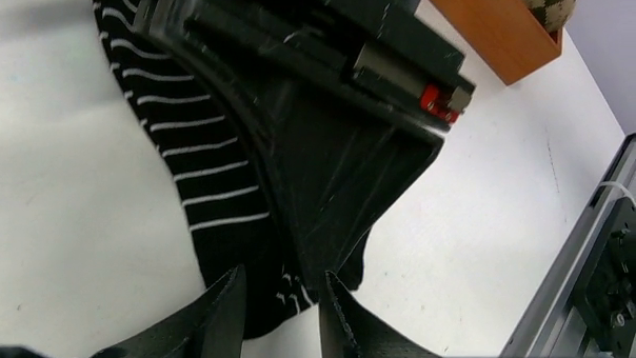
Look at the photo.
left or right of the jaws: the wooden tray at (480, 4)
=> Right.
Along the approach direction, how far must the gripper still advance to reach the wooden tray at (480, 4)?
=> Roughly 0.271 m.
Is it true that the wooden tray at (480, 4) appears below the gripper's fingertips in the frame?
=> No.
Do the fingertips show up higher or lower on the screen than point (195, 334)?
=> Higher.
